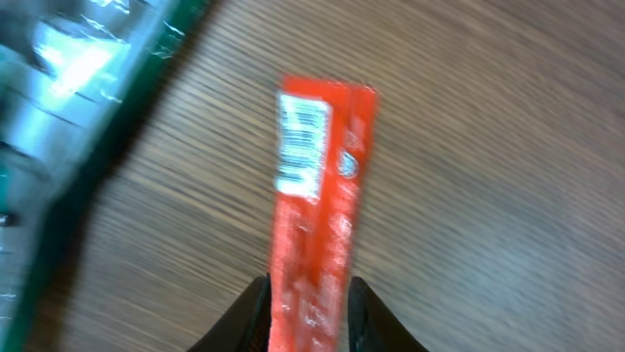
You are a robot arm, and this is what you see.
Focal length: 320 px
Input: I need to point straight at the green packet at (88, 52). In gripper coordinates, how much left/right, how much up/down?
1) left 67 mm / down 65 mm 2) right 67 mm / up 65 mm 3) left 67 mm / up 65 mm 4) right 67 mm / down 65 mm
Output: 3
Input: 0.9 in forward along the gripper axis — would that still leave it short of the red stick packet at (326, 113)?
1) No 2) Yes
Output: 2
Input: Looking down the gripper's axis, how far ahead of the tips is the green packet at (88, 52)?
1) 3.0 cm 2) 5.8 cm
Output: 1
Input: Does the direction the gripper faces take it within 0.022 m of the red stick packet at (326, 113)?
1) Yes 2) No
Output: 2
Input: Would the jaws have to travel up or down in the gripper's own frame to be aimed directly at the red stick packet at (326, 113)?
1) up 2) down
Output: 1
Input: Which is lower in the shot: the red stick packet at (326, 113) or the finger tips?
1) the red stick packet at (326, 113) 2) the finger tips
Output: 2
